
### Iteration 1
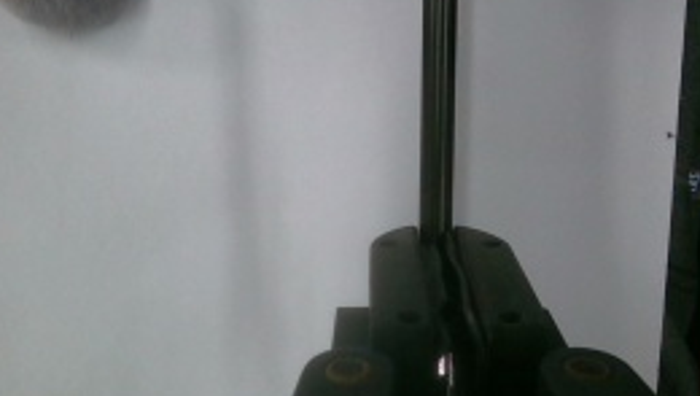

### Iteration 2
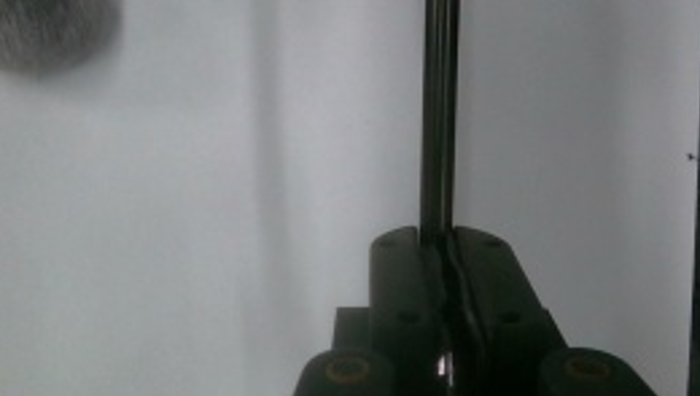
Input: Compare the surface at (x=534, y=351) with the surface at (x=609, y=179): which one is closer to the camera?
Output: surface at (x=534, y=351)
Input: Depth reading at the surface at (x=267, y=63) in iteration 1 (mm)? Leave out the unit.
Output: 167
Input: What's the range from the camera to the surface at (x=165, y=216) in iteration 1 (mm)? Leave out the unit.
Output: 162
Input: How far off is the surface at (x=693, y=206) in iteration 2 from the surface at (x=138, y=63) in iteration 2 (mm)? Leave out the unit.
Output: 153
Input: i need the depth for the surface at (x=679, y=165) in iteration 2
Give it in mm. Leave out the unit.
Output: 158
